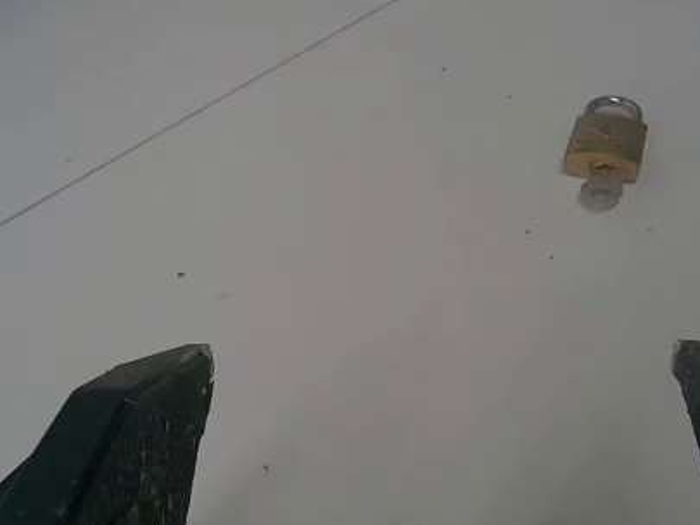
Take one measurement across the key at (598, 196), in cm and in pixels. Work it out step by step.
Real span ≈ 1.3 cm
Edges: (578, 194), (619, 199)
Apparent span = √((619 − 578)² + (199 − 194)²) = 41 px
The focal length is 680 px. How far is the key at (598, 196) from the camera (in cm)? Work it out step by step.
Distance from the camera = focal length × real span / apparent span = 680 × 1.3 / 41 = 21.6 cm
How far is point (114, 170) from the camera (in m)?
0.253
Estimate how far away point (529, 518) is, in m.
0.142
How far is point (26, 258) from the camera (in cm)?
22.5
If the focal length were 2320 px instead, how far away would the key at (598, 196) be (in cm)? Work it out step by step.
Distance from the camera = focal length × real span / apparent span = 2320 × 1.3 / 41 = 73.6 cm
